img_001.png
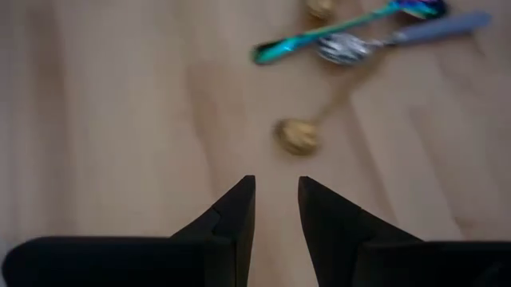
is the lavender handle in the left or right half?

Right

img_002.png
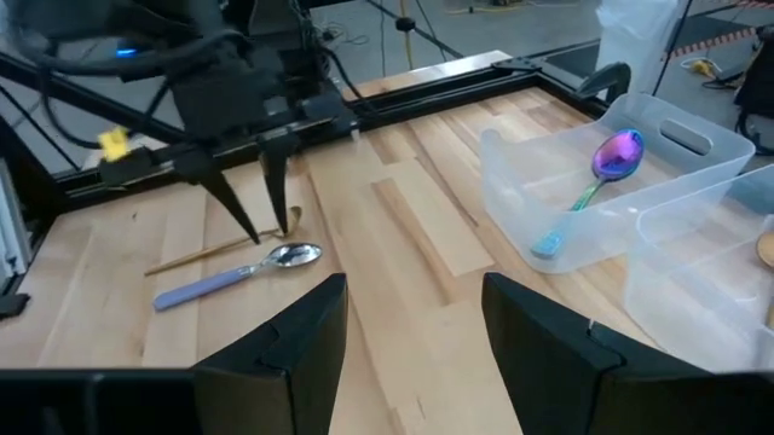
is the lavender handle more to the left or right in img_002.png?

Left

